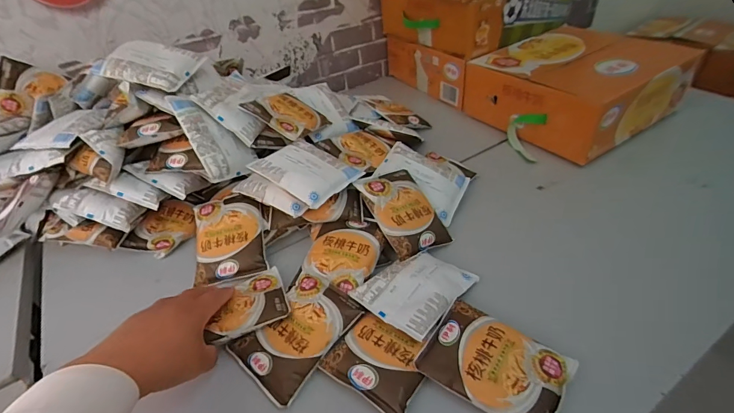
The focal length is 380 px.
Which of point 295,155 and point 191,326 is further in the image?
point 295,155

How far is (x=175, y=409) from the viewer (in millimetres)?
382

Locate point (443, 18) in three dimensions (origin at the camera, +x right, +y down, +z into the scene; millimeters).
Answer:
(152, -371, 760)

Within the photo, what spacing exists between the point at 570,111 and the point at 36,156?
2.524 feet

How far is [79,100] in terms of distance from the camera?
0.565 meters

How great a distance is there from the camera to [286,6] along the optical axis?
77.2 cm

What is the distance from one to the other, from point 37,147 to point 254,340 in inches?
15.65

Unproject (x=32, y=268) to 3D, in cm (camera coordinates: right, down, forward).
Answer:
(-48.8, 9.1, 56.1)

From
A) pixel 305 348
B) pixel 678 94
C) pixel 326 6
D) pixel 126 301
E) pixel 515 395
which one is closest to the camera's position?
pixel 515 395

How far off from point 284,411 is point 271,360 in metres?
0.051

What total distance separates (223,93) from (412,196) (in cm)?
31.5

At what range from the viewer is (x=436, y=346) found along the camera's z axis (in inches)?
15.36

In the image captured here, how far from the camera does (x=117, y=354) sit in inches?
11.74

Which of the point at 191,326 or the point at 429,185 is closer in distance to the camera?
the point at 191,326

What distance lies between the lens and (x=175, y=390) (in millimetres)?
392

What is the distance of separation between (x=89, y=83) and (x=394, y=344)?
574 mm

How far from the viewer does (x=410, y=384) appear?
1.210 feet

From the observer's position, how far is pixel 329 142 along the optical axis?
0.580 m

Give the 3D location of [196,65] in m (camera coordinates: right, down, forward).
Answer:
(-0.249, -0.206, 0.561)

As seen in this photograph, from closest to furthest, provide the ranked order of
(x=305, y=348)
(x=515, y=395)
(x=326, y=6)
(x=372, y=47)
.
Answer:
1. (x=515, y=395)
2. (x=305, y=348)
3. (x=326, y=6)
4. (x=372, y=47)

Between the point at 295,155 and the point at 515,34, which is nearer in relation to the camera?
the point at 295,155

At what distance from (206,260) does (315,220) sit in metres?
0.153

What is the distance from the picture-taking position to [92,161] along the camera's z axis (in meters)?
0.505
